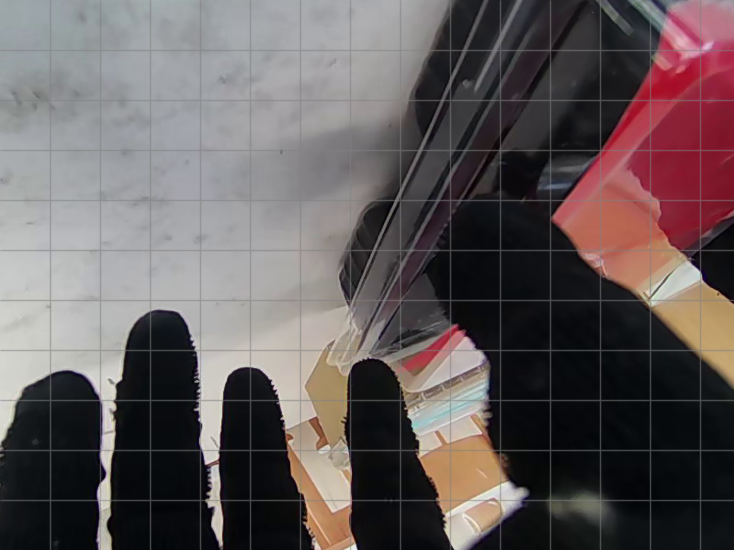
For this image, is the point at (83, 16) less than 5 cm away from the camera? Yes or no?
No.
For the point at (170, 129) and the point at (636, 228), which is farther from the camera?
The point at (636, 228).
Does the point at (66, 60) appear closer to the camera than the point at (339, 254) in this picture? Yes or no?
Yes.
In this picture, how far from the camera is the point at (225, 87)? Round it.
11 cm.
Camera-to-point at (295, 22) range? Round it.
11 cm.
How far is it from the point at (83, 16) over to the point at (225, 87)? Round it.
3 cm.
